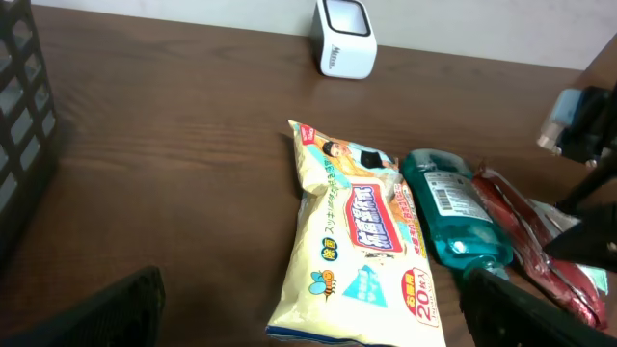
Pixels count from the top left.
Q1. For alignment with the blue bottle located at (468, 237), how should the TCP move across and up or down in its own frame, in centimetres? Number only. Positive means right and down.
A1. [+13.5, +9.4]

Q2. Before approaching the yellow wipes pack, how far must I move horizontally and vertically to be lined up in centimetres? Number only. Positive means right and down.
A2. [+3.1, +7.9]

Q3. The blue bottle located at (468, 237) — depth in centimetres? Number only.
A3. 26.6

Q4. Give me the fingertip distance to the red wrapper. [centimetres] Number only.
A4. 29.1

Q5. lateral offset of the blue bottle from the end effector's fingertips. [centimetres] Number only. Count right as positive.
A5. +13.5

